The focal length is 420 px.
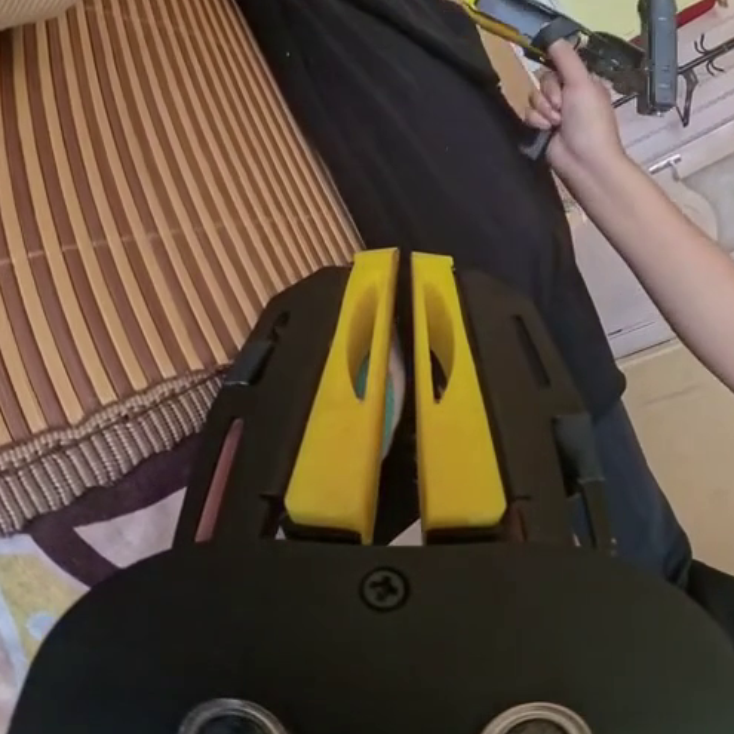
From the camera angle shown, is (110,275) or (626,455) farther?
(626,455)

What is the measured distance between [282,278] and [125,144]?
0.076 m

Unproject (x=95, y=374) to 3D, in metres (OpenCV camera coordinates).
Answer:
(-0.069, 0.005, 0.096)

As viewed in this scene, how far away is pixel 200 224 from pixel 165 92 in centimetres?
6.2

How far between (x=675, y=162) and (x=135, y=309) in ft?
9.086

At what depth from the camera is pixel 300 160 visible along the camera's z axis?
0.188 m

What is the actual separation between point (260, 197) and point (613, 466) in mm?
445

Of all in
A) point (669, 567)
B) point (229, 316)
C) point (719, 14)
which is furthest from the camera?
point (719, 14)

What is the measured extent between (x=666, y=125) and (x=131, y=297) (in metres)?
2.754

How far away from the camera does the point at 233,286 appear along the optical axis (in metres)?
0.139

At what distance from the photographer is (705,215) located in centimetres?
187.2

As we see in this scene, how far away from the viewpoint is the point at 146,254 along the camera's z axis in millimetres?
115

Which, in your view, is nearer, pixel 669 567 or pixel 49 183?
pixel 49 183

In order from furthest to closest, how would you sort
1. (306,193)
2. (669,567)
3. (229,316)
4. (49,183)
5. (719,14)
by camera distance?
(719,14) > (669,567) > (306,193) > (229,316) > (49,183)

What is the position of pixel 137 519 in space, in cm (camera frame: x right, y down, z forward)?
(-6.0, 4.3, 10.2)

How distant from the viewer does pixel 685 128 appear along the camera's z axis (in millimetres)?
1692

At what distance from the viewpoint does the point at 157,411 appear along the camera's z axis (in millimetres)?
107

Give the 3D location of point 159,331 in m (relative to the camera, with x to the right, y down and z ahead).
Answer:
(-0.060, -0.008, 0.114)

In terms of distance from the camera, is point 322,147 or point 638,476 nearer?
point 322,147

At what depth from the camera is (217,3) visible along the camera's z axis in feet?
0.552

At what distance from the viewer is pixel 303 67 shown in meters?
0.200

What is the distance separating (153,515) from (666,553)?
505 mm

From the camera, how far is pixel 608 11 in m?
1.368
